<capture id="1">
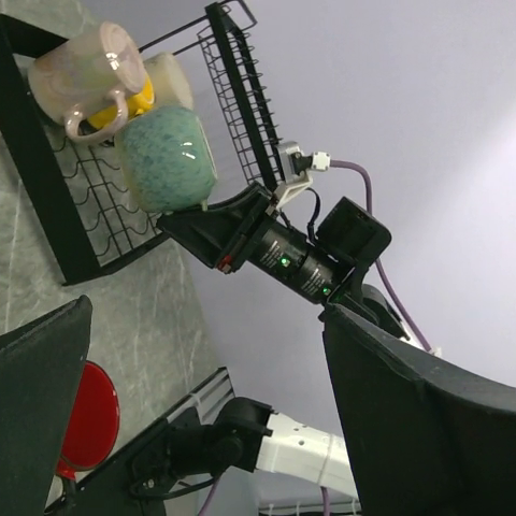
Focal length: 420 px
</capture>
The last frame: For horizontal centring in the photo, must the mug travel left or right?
right

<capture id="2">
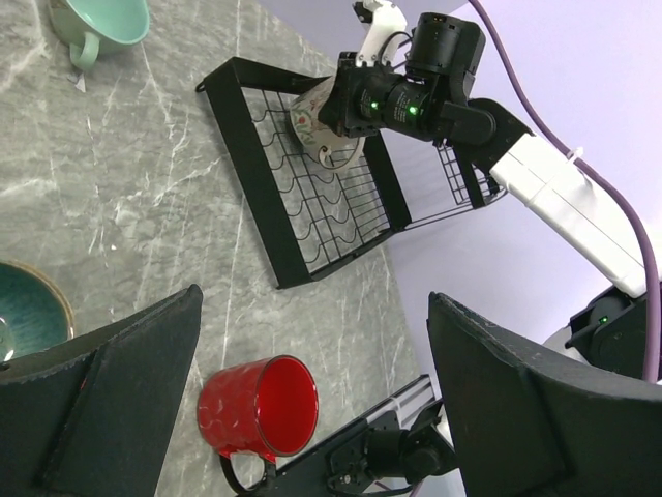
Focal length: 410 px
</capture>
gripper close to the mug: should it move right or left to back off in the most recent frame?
right

